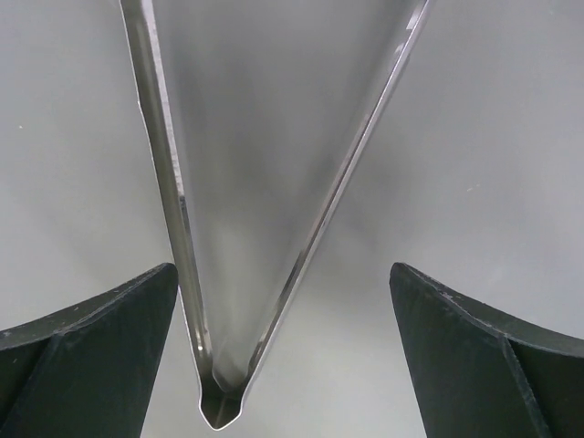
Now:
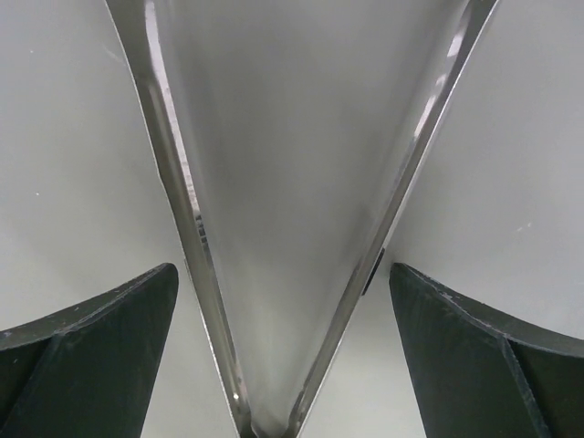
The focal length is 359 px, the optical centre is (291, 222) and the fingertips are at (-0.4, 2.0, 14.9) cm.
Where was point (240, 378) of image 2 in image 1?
[205, 329]
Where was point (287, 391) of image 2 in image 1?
[248, 339]
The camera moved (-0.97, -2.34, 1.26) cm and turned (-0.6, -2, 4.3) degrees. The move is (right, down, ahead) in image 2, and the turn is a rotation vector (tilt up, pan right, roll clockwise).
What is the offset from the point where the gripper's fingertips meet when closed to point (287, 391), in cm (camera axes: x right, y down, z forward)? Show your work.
In image 1: (248, 339)
Lens distortion: small
With the camera's turn undone = (248, 339) rotated by (0.6, 2, -4.3) degrees = (269, 337)
Disparity in y = 337 − 391 = -54 px
Pixels from centre = 337 − 222 = 115 px
Depth = (focal length × move down − pixels from centre × move ahead) ÷ disparity = (359 × (-2.34) − 115 × 1.26) ÷ (-54) = (-840.06 − 144.9) ÷ (-54) = -984.96 ÷ (-54) = 18.2 cm
Right of the camera = (x − centre x) × depth ÷ focal length = (287 − 291) × 18.2 ÷ 359 = -0.2 cm
Down from the camera = (y − centre y) × depth ÷ focal length = (391 − 222) × 18.2 ÷ 359 = 8.6 cm
Offset = (right, down, depth) − fingertips = (-0.2, 8.6, 18.2) − (-0.4, 2.0, 14.9) = (0.2, 6.6, 3.3) cm
Between the fingers? no
